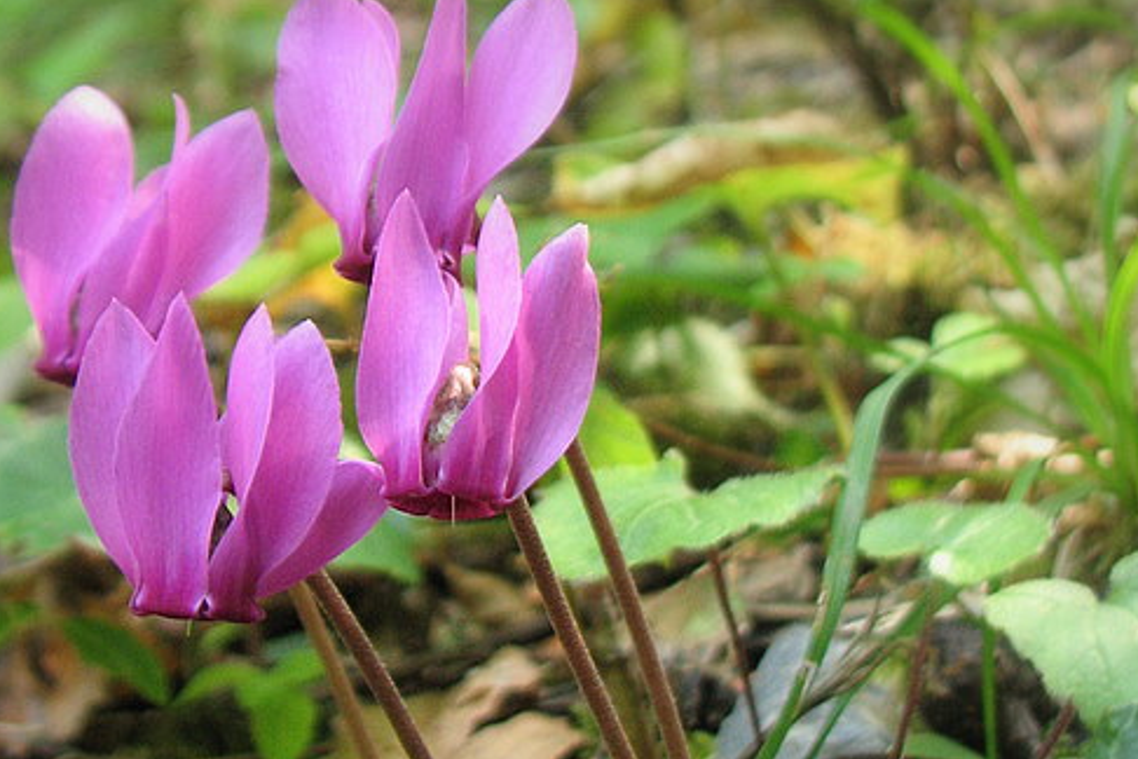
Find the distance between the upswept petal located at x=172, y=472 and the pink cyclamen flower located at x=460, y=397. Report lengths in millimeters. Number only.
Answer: 23
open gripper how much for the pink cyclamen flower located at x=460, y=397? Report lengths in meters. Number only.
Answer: 0.018
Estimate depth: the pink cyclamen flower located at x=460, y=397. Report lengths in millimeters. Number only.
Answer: 215
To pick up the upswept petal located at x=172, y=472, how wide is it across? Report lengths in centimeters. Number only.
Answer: 0.8
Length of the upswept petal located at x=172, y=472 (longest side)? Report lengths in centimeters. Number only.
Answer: 2.4
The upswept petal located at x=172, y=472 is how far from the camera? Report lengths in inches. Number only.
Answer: 8.4
